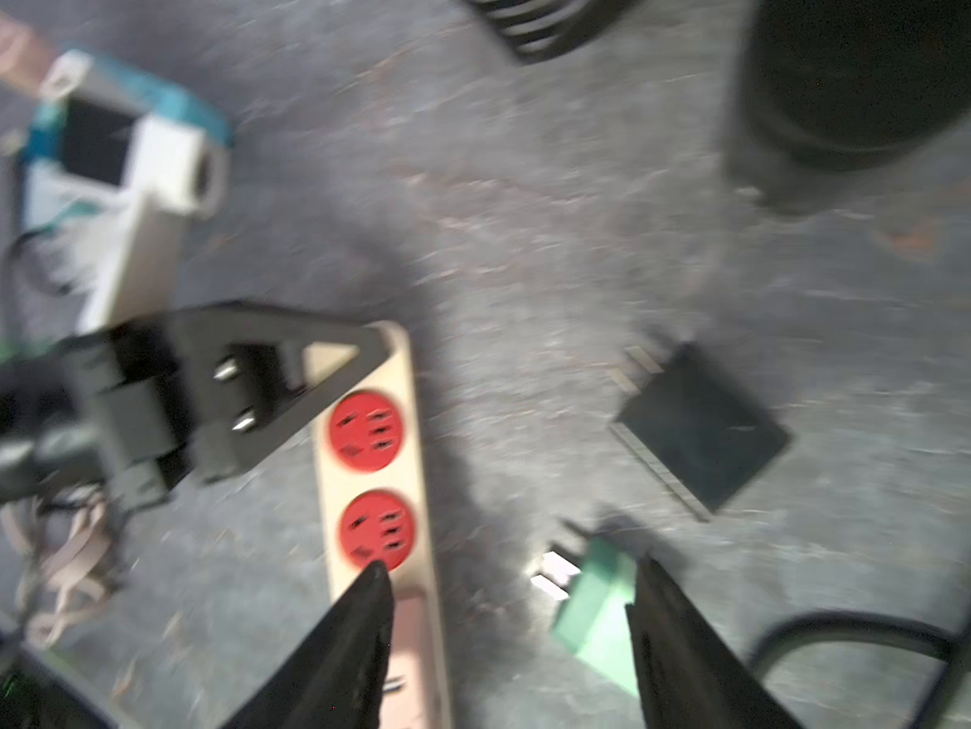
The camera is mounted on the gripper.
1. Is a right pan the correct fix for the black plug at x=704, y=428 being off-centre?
yes
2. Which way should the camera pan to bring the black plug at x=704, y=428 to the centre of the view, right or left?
right
